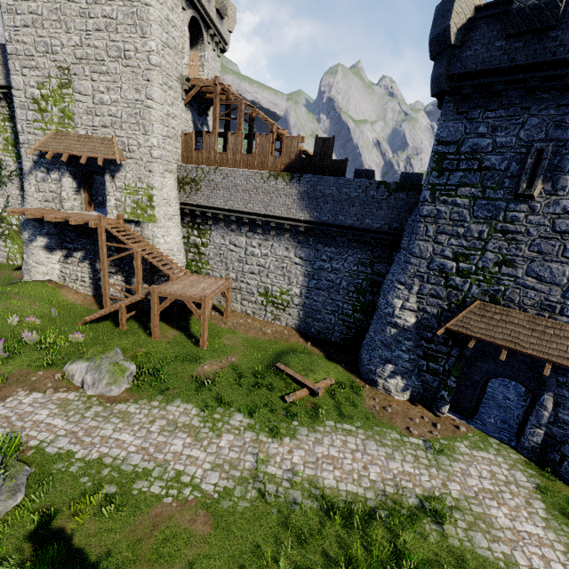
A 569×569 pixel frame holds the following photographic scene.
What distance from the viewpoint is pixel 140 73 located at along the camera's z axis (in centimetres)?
1650

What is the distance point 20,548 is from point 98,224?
15.2m

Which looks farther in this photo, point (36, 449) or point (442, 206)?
point (442, 206)

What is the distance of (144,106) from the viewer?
17.0 metres

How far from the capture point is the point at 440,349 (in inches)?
528

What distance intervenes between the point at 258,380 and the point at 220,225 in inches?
434

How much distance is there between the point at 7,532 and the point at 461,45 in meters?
21.0

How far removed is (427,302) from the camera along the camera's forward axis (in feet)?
44.1

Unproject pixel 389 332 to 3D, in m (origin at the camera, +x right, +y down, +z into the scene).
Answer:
(5.36, 2.47, 14.48)

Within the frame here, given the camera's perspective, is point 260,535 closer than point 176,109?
Yes

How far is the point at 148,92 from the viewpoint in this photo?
1673 cm

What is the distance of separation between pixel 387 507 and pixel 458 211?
37.5 ft

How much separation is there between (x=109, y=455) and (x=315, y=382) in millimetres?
8978

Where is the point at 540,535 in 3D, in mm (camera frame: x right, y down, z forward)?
(7903, 7766, 8797)

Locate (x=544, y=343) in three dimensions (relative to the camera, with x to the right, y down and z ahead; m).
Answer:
(9.68, 2.20, 10.59)

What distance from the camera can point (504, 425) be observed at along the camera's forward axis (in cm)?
1344

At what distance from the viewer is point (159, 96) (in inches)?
669

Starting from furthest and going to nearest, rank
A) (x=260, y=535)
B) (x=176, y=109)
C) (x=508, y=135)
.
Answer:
(x=176, y=109), (x=508, y=135), (x=260, y=535)

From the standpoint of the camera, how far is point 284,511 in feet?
28.3

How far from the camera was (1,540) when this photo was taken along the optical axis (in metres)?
7.19

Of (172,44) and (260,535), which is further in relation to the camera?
(172,44)

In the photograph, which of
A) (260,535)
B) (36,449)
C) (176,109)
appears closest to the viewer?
(260,535)

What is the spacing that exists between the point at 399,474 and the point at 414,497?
838mm
